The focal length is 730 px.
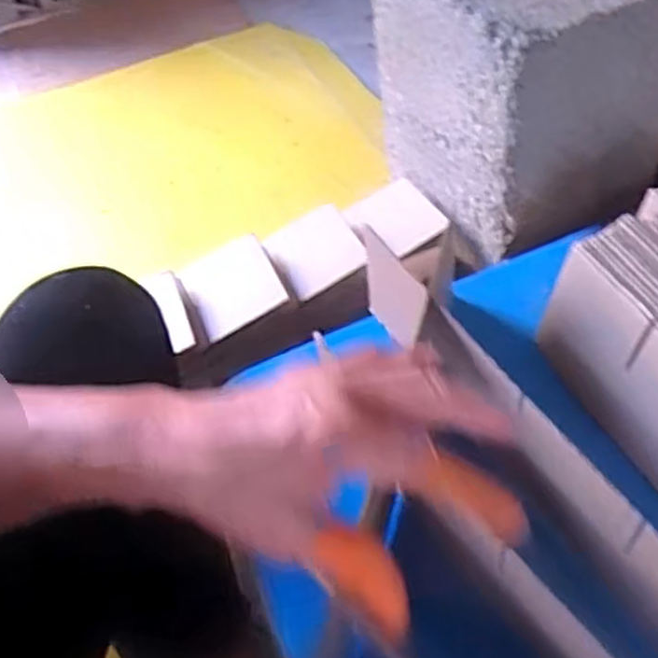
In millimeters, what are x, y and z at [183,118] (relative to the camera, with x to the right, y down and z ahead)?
(-258, -379, 1322)

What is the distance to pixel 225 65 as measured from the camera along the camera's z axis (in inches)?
54.31

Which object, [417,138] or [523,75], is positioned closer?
[523,75]

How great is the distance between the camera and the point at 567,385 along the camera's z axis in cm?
53.0

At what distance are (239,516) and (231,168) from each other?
96.8cm

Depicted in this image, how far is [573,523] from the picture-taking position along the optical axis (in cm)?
42.1

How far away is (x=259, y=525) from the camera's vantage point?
306mm

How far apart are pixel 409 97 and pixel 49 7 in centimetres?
121.1

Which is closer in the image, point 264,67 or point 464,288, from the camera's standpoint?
point 464,288

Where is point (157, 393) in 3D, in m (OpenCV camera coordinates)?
(-0.077, 0.028, 0.347)

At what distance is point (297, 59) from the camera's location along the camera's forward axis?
1.36 m

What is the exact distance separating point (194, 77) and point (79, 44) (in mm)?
399

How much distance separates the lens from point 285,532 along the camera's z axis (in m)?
0.30

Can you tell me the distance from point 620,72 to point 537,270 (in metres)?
0.17

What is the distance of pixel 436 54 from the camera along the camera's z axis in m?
0.62

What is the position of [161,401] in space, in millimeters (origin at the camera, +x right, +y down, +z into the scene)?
(-74, 32, 342)

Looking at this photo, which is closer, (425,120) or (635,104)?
(635,104)

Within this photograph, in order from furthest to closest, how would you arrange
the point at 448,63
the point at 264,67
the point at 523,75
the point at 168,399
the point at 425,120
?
the point at 264,67
the point at 425,120
the point at 448,63
the point at 523,75
the point at 168,399

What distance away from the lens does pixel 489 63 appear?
1.782 feet

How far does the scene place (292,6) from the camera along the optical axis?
1.50m

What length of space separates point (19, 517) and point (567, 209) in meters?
0.52

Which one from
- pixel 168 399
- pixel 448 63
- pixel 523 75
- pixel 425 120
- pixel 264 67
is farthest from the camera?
pixel 264 67

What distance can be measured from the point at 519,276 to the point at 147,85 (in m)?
1.05
